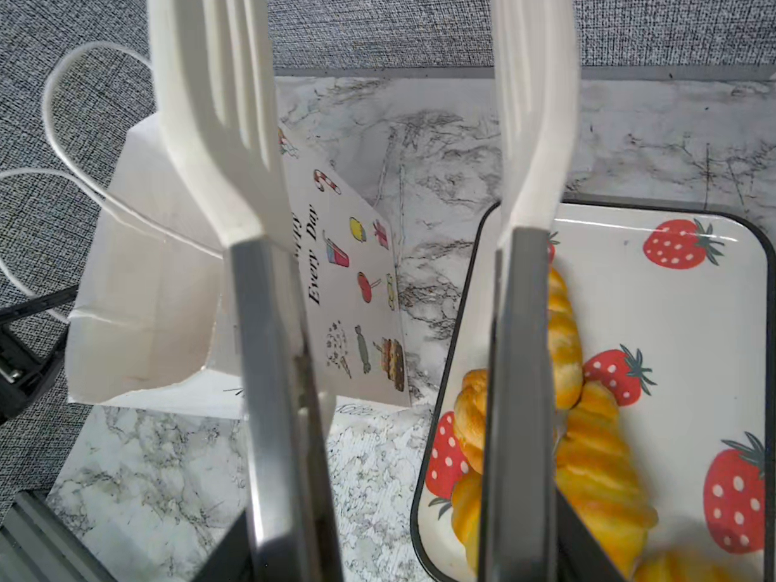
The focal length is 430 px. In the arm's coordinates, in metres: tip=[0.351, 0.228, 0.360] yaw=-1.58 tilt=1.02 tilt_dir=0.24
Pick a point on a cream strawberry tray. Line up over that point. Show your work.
Cream strawberry tray: pixel (668, 275)
Spot straight below the gripper: (406, 475)
Error right in the image ≈ 0.131 m
Error up in the image ≈ 0.158 m
Image right, in the arm's axes = (cos(yaw), sin(yaw)) = (cos(-1.58), sin(-1.58)) = (-0.009, -1.000)
Image up, in the arm's axes = (-sin(yaw), cos(yaw)) = (1.000, -0.009)
Move = error right · image right + error up · image up = 0.131 · (-0.009, -1.000) + 0.158 · (1.000, -0.009) = (0.157, -0.132) m
Goal = tip + move = (0.351, 0.228) + (0.157, -0.132) = (0.508, 0.096) m
Length of the move = √(0.157² + (-0.132)²) = 0.205 m
Lined up already (within 0.02 m)? 0.205 ≥ 0.02, so no
